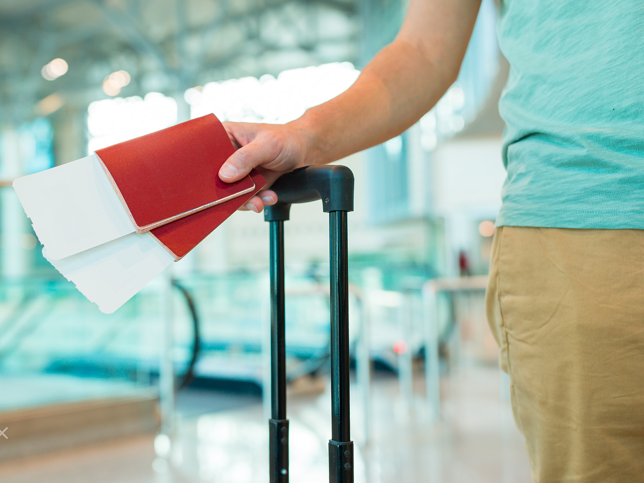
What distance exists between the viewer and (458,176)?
22.0 ft

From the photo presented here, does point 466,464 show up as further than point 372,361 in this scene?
No

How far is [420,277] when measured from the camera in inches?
227

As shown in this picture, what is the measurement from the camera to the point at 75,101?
567 inches

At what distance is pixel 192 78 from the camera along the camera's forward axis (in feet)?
28.7

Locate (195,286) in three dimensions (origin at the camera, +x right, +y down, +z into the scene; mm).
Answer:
(-1050, 370, 4849)

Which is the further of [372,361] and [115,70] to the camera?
[115,70]

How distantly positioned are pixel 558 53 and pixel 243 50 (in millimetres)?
11767

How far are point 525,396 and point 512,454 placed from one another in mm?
2431

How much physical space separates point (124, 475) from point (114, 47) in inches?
501

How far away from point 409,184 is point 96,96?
9.27 m

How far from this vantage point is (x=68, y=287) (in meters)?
3.29

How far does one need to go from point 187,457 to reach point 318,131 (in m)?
2.42

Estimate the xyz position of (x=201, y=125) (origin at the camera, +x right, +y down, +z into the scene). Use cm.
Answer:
(-14, -14, 68)

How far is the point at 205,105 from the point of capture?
436 inches

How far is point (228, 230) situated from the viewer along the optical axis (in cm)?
1382

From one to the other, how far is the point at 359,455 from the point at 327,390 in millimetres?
1760

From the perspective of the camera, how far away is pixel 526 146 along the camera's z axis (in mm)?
727

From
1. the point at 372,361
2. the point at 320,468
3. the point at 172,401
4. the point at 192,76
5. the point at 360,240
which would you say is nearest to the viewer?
the point at 320,468

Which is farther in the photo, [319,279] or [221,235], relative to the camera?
[221,235]

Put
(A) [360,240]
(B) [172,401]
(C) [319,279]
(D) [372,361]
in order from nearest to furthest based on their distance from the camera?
1. (B) [172,401]
2. (C) [319,279]
3. (D) [372,361]
4. (A) [360,240]

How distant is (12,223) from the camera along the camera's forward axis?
3.82m

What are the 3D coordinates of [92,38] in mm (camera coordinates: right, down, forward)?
(-5198, -4596, 12994)
